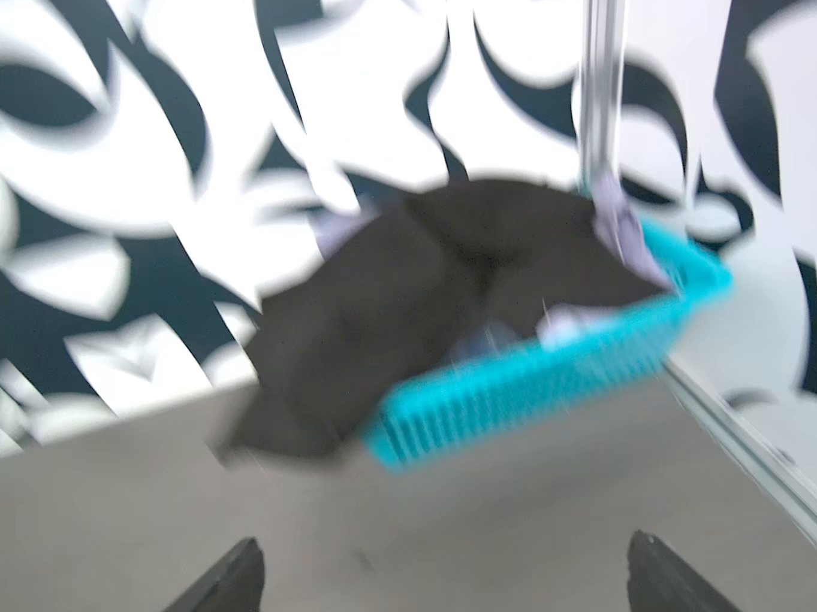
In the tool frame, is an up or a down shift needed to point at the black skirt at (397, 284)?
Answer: Down.
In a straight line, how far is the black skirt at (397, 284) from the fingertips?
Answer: 0.264 m.
